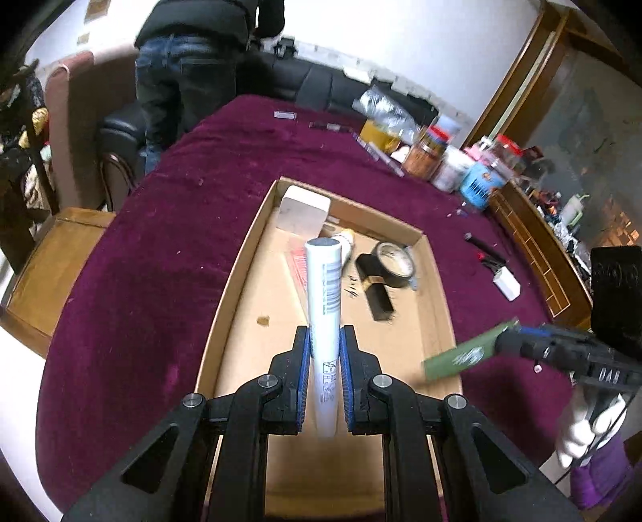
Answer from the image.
Where along the depth axis is the white block @ (303, 211), counting from the camera? (Unit: cm)
=> 24.4
What is the true 3D distance from the shallow cardboard box @ (237, 265) to the spot @ (508, 283)? (Unit: cm)
=> 45.6
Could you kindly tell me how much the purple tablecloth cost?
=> Sorry, the photo can't show that.
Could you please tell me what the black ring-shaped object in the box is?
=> It looks like a roll of black tape.
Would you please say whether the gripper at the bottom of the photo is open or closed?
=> It looks partly open.
